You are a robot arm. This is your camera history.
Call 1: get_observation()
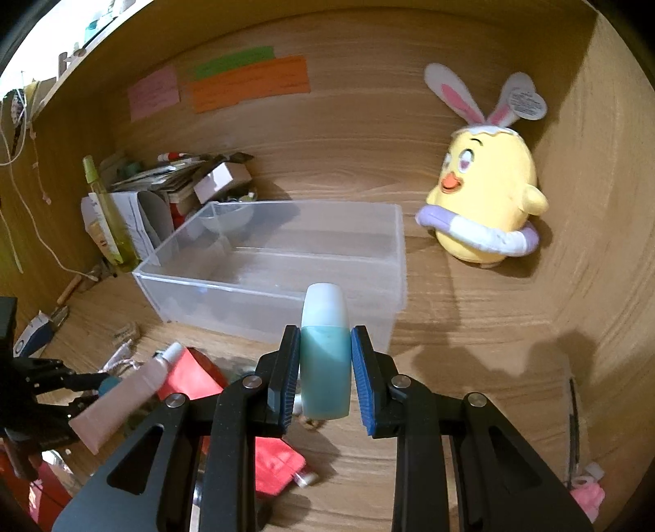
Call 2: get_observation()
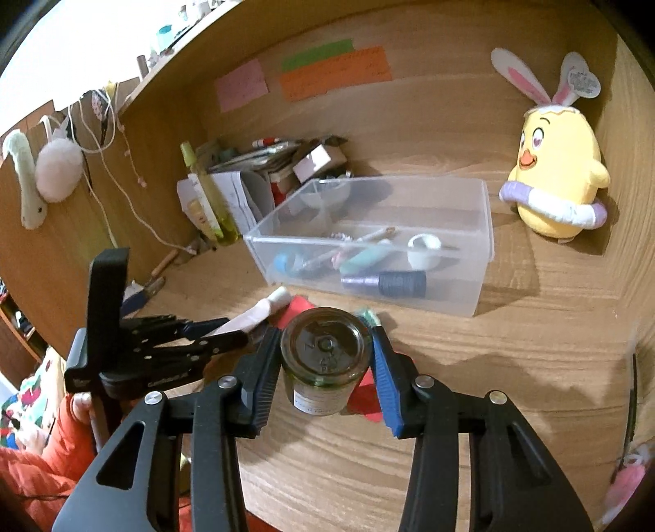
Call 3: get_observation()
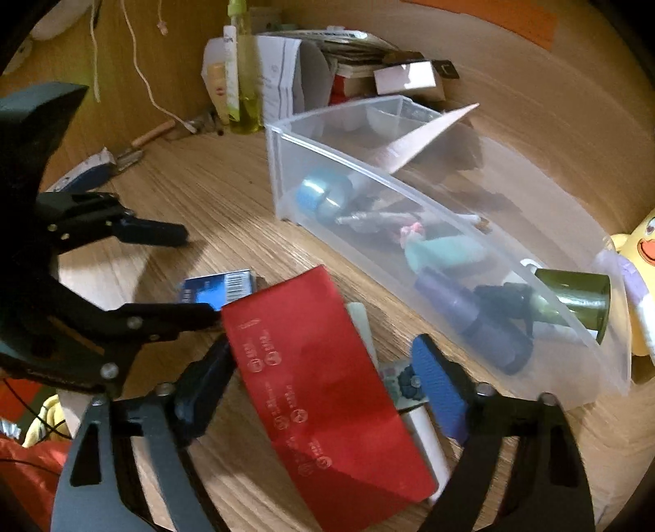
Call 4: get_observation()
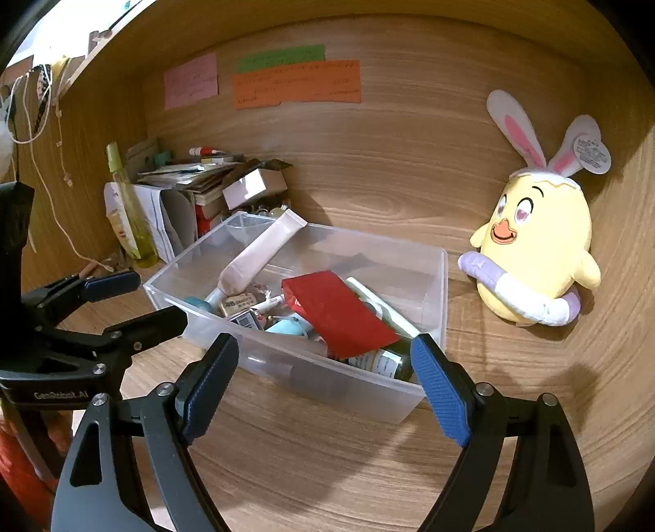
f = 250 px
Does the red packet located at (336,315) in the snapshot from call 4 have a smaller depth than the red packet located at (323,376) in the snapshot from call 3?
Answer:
No
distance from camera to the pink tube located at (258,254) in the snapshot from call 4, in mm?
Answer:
Approximately 273 millimetres
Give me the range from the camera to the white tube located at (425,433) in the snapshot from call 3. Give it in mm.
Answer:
Approximately 87 millimetres
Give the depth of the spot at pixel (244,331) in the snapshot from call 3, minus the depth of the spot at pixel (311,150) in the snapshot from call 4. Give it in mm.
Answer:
-242 millimetres
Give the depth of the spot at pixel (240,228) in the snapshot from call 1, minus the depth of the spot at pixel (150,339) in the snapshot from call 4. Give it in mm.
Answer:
233 millimetres
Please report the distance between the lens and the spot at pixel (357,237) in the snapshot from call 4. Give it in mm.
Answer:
Approximately 265 millimetres
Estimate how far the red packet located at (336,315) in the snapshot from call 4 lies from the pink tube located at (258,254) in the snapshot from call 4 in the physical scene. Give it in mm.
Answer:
Approximately 118 millimetres
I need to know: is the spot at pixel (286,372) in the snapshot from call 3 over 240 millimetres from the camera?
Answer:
No
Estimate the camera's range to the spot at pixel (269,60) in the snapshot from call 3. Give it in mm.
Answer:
Approximately 212 millimetres
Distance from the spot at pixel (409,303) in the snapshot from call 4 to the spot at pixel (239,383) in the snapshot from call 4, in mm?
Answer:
Approximately 203 millimetres
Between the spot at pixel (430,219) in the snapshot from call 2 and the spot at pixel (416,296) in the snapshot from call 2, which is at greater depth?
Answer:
The spot at pixel (430,219) in the snapshot from call 2
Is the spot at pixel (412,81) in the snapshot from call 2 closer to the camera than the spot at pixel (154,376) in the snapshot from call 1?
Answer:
No
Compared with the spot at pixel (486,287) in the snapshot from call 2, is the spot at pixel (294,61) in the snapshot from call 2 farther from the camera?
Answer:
Yes
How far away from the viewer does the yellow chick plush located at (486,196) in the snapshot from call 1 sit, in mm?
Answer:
Approximately 217 millimetres
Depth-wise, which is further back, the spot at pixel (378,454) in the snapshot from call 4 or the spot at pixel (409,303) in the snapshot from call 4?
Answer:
The spot at pixel (409,303) in the snapshot from call 4
